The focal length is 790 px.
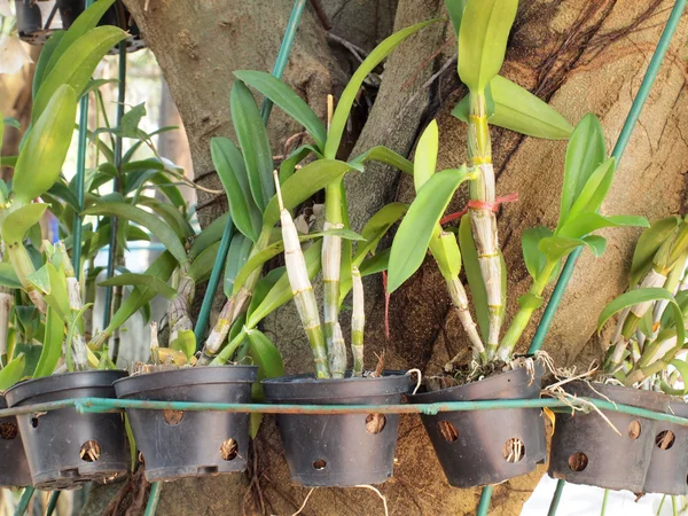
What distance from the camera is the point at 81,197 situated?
3.87 feet

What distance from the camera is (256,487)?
1012 millimetres

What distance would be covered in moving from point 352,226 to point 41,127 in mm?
403

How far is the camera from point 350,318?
102cm

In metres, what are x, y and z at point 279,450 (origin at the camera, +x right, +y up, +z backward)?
(-0.08, -0.24, -1.00)

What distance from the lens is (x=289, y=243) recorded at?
0.81 meters

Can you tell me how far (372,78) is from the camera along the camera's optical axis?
130 centimetres

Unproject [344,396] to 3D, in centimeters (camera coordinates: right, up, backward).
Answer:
(0, -13, -74)

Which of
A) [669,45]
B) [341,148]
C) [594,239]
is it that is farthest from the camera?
[341,148]

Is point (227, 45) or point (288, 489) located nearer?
point (288, 489)

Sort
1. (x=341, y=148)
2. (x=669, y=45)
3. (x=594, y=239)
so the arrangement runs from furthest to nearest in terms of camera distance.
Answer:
(x=341, y=148)
(x=669, y=45)
(x=594, y=239)

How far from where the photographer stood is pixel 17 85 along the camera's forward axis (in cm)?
226

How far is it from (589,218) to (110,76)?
4.34 m

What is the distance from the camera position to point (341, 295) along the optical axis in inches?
34.7

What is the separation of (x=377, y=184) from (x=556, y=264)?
11.3 inches

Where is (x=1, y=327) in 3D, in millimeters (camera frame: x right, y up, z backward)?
(-471, -95, -1092)

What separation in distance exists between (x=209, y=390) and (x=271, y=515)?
1.04 feet

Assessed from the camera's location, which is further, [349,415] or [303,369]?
[303,369]

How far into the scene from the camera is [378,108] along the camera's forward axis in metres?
1.11

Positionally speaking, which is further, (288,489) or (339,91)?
(339,91)

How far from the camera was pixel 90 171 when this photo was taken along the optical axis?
176cm

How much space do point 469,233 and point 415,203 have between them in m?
0.16

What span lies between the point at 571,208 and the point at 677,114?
28cm
